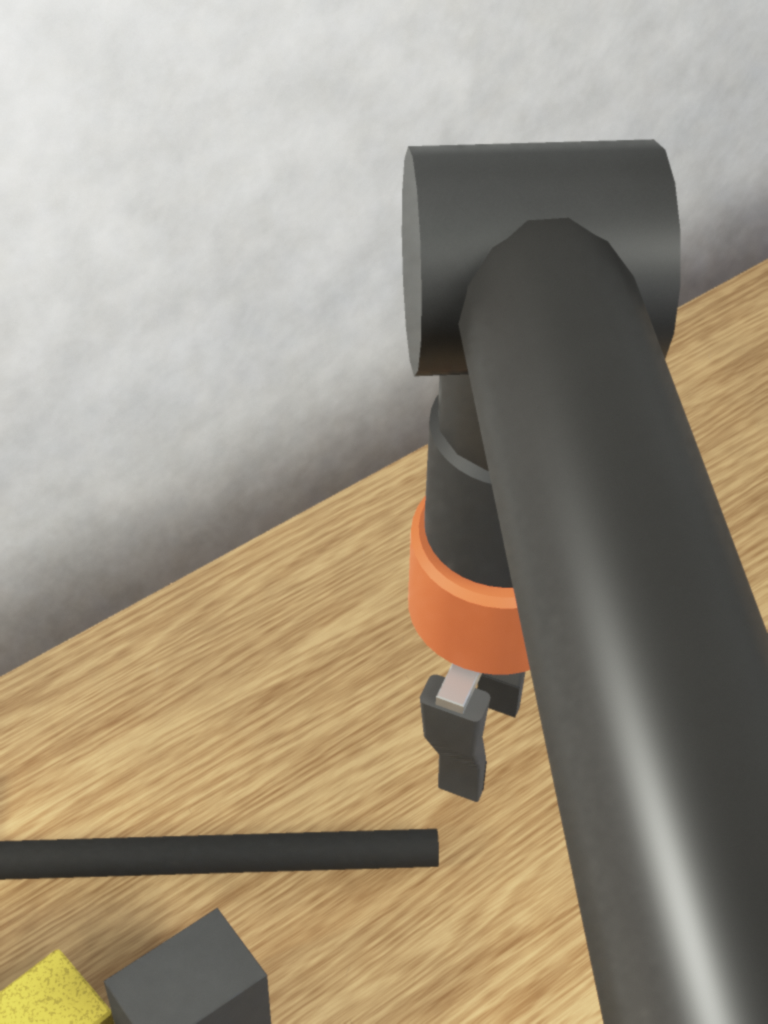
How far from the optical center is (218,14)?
1173 millimetres

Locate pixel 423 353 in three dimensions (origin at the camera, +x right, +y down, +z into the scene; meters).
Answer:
(0.012, -0.046, 0.474)

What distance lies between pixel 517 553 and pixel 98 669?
83.5 centimetres

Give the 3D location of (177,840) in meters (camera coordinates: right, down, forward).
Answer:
(-0.135, 0.214, 1.056)

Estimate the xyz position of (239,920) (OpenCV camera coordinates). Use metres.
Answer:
(-0.093, 0.264, 1.047)

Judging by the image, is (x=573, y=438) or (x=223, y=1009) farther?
(x=223, y=1009)

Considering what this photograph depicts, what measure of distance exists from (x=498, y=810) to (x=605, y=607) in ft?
2.58

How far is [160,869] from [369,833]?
13.8cm

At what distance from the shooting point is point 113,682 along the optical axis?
45.89 inches

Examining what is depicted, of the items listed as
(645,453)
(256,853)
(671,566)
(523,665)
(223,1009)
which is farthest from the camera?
(256,853)

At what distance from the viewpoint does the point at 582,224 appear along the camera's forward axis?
460mm

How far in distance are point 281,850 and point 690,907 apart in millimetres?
796

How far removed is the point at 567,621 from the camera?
1.134ft

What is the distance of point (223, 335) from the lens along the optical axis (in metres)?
1.40

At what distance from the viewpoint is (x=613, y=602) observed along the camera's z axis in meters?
0.34

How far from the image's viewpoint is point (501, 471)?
0.40 metres

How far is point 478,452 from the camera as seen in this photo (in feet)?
1.73

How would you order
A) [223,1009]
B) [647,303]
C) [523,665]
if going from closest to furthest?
1. [647,303]
2. [523,665]
3. [223,1009]

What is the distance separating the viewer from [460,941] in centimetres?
104.0

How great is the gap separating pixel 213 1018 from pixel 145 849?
15.8 cm

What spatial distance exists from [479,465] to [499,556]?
0.04 meters

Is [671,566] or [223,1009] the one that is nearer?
[671,566]
